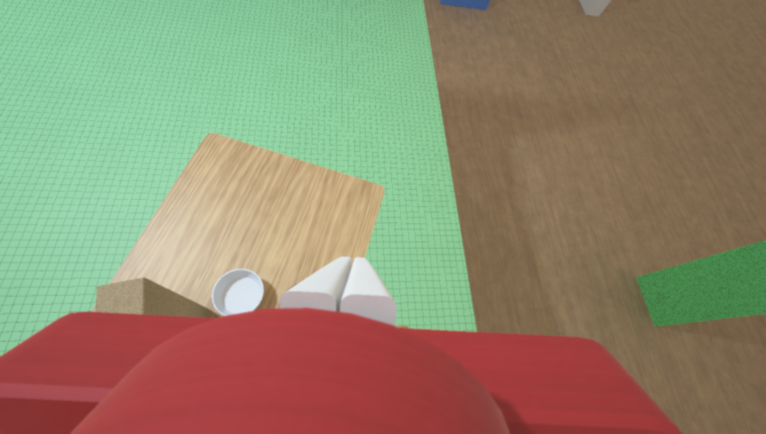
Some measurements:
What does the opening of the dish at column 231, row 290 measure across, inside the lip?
Roughly 0.064 metres.

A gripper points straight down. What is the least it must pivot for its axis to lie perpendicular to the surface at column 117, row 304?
Roughly 0 deg.

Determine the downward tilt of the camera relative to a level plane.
Roughly 64 deg.

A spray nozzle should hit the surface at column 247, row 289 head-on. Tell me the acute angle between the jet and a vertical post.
Roughly 0 deg.

